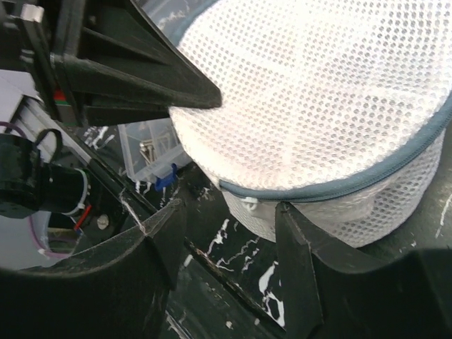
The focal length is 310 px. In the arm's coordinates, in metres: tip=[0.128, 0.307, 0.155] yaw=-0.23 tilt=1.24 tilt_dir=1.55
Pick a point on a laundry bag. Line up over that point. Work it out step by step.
Laundry bag: pixel (339, 71)
Going straight down, the gripper lands at: (242, 211)
Gap right in the image ≈ 0.054 m
Gap up in the image ≈ 0.072 m
Image right, in the arm's axes = (cos(yaw), sin(yaw)) = (cos(-0.23), sin(-0.23)) = (0.974, -0.228)
Image up, in the arm's axes = (-sin(yaw), cos(yaw)) = (0.228, 0.974)
Move = gap right * image right + gap up * image up = 0.054 * (0.974, -0.228) + 0.072 * (0.228, 0.974) = (0.069, 0.058) m
Target = tip + move = (0.128, 0.307) + (0.069, 0.058) = (0.197, 0.365) m
Length of the move = sqrt(0.069^2 + 0.058^2) = 0.090 m
Lined up to begin with (within 0.02 m)? 0.090 >= 0.02, so no
